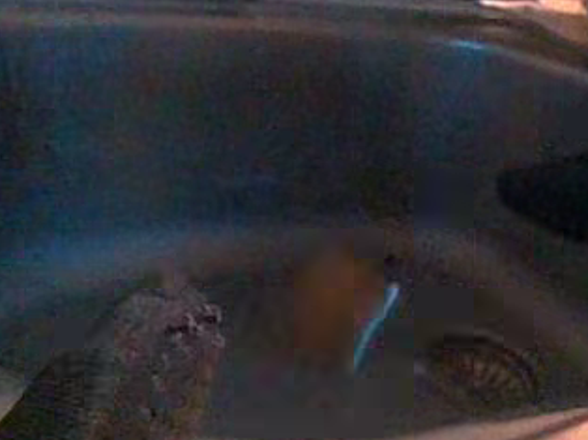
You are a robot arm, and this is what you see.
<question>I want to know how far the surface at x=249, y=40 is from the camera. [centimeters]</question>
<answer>about 48.0 cm</answer>
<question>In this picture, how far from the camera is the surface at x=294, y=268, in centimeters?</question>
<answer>about 54.5 cm</answer>
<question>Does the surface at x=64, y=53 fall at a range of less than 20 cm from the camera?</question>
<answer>nope</answer>
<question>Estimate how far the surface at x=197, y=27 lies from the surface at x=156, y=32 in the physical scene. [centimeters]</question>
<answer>about 2.6 cm</answer>
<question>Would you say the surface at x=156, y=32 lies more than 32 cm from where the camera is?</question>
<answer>yep</answer>
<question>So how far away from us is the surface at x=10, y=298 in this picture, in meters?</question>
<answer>about 0.437 m</answer>
